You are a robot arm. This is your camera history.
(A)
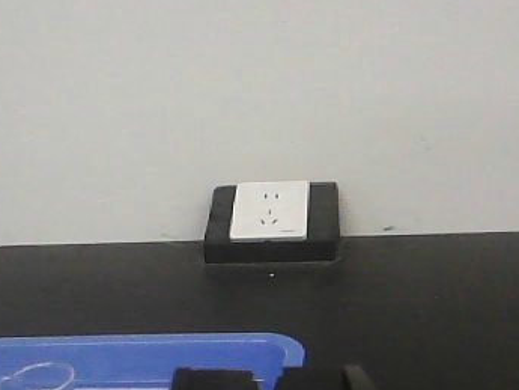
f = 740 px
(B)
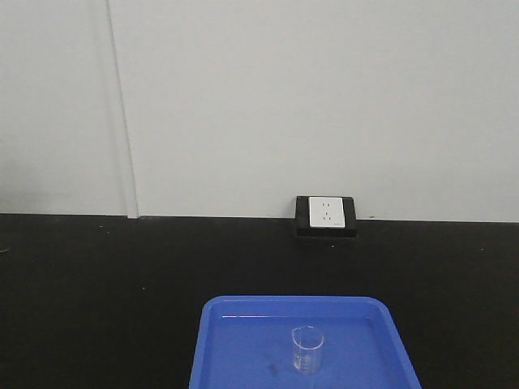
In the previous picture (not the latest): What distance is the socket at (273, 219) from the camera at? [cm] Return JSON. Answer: {"estimate_cm": 82.5}
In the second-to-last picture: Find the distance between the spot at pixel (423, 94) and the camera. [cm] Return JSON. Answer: {"estimate_cm": 83.2}
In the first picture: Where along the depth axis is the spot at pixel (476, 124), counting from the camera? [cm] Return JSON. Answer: {"estimate_cm": 83.2}
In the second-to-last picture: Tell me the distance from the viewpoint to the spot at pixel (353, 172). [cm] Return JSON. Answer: {"estimate_cm": 86.6}
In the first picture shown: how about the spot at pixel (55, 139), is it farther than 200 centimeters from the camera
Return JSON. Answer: {"estimate": false}
